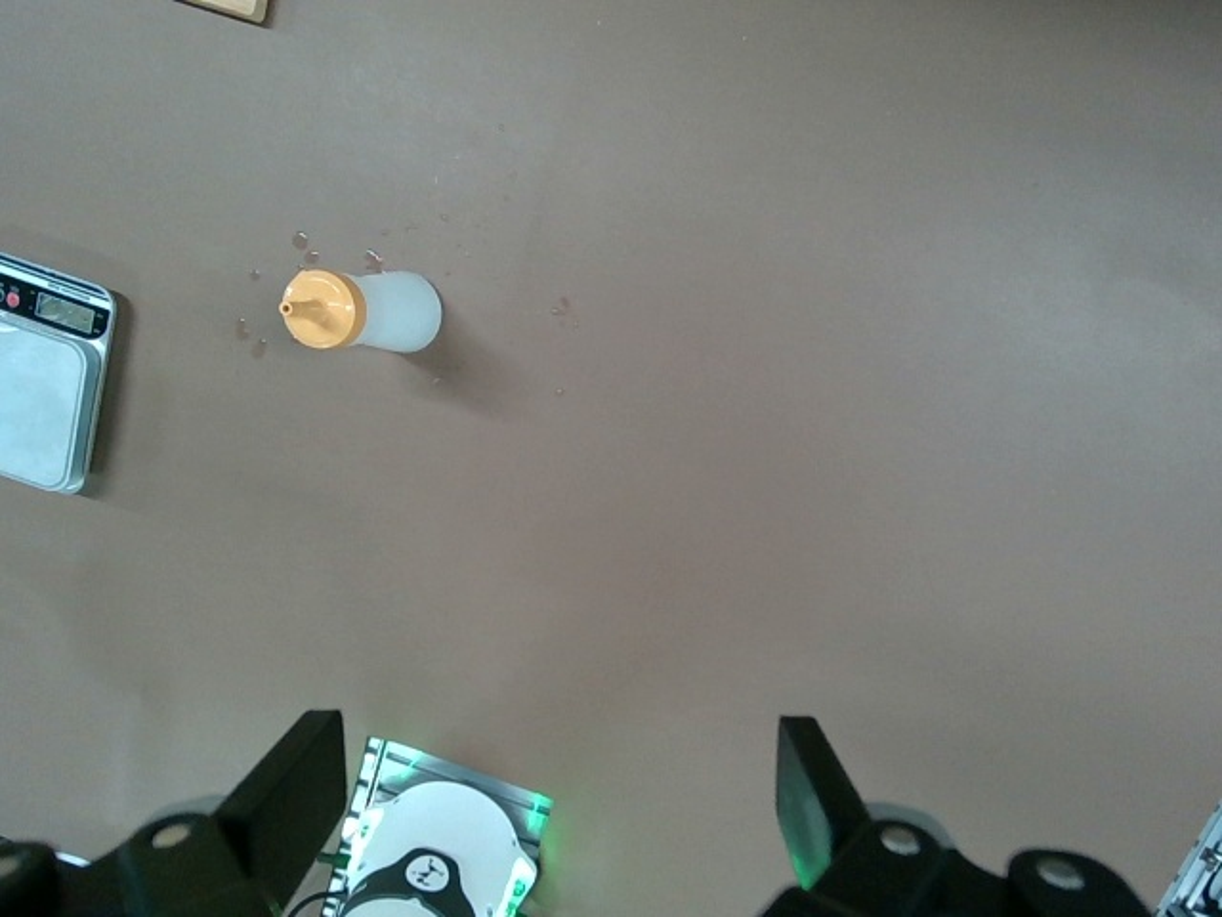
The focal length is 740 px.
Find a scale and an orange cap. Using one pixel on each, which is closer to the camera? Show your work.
Scale: at (58, 316), depth ≈ 66.8 cm
Orange cap: at (325, 306), depth ≈ 50.1 cm
Comparison: 50.1 < 66.8
Answer: orange cap
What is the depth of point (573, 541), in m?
0.69
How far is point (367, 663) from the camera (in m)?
0.73
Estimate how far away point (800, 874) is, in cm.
13.0
